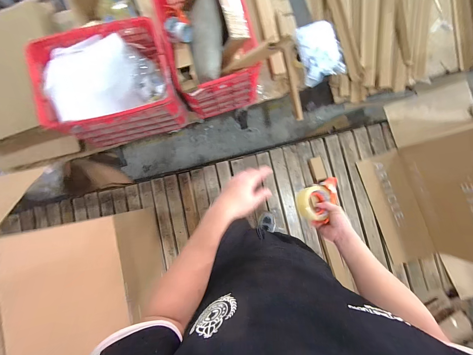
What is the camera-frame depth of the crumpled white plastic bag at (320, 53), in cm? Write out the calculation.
Opposite edges: (305, 25), (320, 82)
Real size across the view ≈ 35.6 cm
Apparent size = √((320 - 305)² + (82 - 25)²) = 59 px
Focal length ≈ 210 px
Depth = focal length · real size / apparent size = 210 · 35.6 / 59 = 126.7 cm
